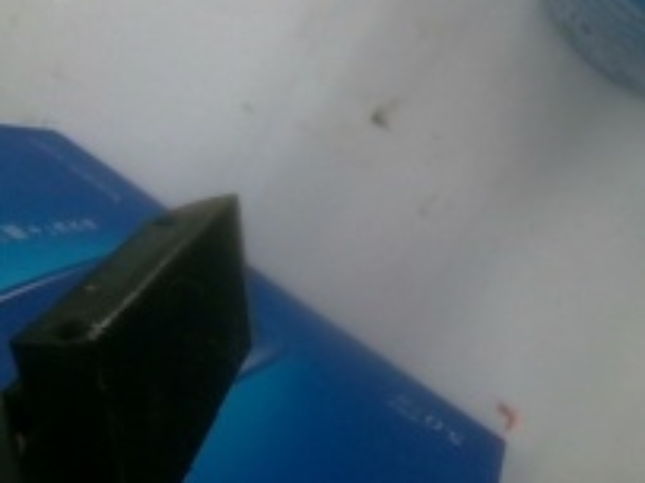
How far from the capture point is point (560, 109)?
0.263m

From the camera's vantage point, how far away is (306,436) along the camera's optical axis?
214 mm

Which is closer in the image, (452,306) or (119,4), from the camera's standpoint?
(452,306)

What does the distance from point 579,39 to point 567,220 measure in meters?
0.072

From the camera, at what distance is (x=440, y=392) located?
293 millimetres

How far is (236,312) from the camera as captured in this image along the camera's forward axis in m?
0.108

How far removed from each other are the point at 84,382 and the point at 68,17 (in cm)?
29.0

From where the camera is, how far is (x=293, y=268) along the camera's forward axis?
0.306 meters

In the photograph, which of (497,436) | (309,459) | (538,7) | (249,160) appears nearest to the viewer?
(309,459)

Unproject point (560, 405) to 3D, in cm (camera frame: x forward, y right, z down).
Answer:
(27.7, 9.9, 6.8)

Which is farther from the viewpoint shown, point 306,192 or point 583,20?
point 306,192

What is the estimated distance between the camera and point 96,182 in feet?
0.987

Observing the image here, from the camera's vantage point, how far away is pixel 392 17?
0.280 meters

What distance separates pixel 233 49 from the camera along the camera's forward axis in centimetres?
30.3

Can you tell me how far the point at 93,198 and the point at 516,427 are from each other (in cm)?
19.3

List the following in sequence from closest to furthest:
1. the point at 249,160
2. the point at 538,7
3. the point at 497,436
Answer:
1. the point at 538,7
2. the point at 497,436
3. the point at 249,160

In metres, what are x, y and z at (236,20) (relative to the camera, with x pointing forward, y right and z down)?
(0.301, -0.035, -0.094)

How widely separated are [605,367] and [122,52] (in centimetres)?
24.8

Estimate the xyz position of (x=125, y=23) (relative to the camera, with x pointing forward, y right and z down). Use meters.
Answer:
(0.317, -0.084, -0.096)

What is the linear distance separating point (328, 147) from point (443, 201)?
5.4cm

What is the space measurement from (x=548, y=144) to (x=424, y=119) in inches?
2.04

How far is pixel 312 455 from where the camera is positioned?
0.678ft
